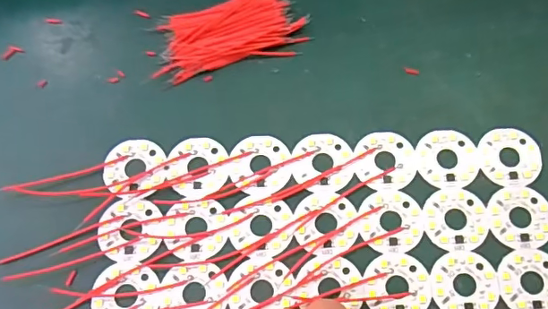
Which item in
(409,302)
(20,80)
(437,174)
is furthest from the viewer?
(20,80)

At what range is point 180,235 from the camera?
0.24 m

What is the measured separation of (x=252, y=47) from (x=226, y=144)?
2.15 inches

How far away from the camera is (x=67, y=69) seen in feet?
0.89

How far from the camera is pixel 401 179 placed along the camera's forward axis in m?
0.24

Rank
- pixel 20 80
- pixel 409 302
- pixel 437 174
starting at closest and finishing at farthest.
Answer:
1. pixel 409 302
2. pixel 437 174
3. pixel 20 80

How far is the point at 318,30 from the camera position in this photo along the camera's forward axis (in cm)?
27.6

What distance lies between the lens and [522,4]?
0.28 m

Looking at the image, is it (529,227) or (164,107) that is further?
(164,107)

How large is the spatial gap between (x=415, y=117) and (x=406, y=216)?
0.172ft

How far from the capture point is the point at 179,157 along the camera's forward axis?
25.2 centimetres

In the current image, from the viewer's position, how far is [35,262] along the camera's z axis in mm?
232

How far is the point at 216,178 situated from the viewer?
0.25 m

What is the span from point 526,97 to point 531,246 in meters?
0.08

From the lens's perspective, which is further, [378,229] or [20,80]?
[20,80]

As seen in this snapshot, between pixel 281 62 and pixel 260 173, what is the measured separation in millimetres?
64

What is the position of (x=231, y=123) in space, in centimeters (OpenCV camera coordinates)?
(-2.1, -1.6, 25.8)

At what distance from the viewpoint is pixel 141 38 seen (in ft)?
0.91

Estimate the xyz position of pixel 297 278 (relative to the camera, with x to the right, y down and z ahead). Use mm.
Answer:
(11, 57, 226)

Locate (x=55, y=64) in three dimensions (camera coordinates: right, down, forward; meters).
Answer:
(-0.116, -0.048, 0.275)

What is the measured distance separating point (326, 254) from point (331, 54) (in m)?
0.11

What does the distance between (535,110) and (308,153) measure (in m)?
0.12

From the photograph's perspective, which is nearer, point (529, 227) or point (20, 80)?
point (529, 227)
